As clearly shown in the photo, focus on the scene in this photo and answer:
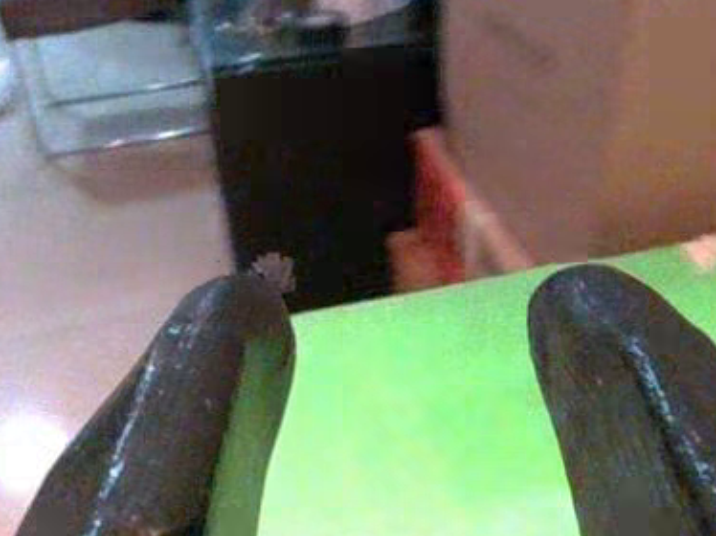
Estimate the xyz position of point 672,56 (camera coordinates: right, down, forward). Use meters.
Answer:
(0.217, -0.145, 0.529)

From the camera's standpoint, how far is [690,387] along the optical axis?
2.80 inches

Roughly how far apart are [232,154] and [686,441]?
34.87 inches

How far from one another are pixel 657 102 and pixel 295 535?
0.384 meters

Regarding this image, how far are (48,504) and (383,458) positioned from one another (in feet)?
1.219

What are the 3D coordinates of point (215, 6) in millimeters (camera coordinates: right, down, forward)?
(-192, -352, 1037)

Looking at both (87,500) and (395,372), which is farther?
(395,372)

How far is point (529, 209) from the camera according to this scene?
72.6 centimetres

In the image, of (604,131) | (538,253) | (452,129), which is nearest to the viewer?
(604,131)

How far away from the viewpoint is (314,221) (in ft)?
3.291

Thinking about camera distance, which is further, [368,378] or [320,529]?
[368,378]

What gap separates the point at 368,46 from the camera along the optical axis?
904 mm

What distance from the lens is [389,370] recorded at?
483 millimetres

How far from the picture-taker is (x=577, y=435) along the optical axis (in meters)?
0.091

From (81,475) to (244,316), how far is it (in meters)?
0.026

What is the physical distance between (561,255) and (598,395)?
0.612 metres

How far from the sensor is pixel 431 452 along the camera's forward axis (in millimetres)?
426

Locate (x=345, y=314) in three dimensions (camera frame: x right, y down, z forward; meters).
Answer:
(-0.008, 0.033, 0.532)

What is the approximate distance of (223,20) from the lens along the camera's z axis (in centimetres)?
99.3

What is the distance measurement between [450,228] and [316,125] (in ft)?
0.666

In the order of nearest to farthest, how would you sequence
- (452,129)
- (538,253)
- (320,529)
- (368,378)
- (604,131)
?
(320,529) < (368,378) < (604,131) < (538,253) < (452,129)

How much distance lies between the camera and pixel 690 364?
0.243 ft

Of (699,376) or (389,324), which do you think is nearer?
(699,376)
